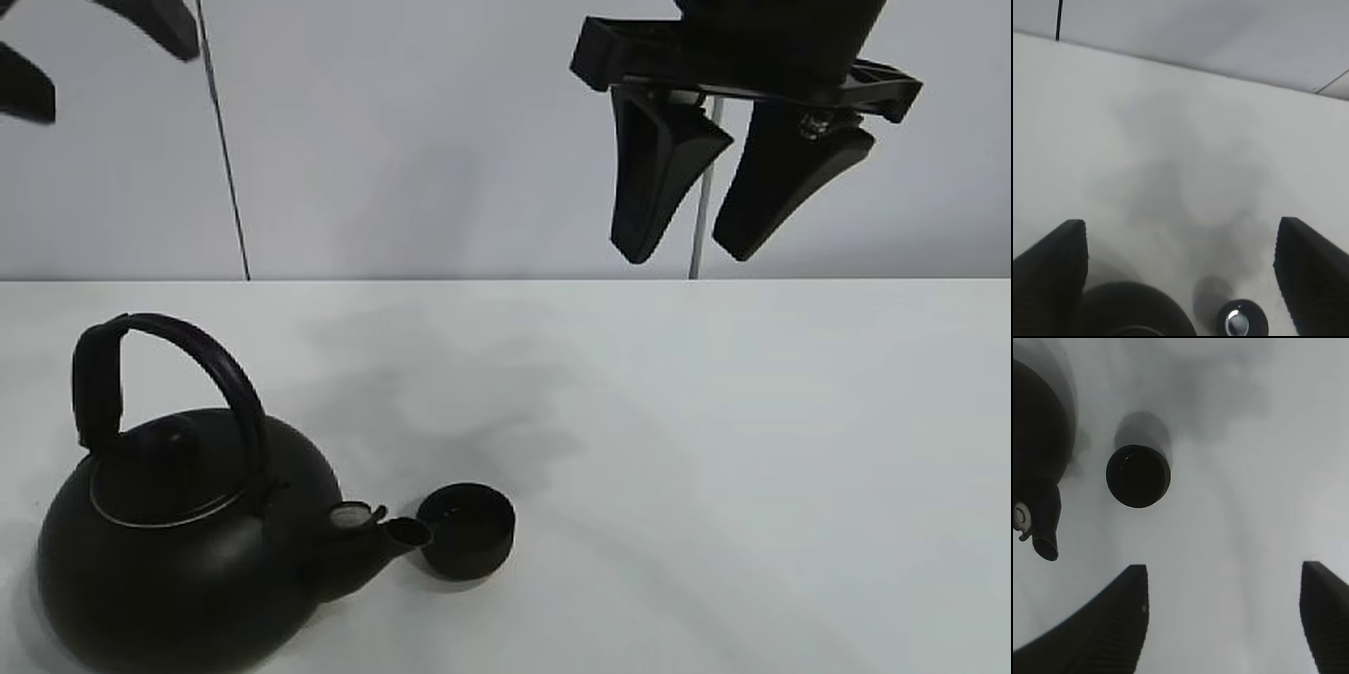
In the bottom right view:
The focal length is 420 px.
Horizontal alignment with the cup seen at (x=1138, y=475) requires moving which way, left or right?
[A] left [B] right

[A] left

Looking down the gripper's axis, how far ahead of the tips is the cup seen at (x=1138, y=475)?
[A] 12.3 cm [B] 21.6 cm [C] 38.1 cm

[B] 21.6 cm

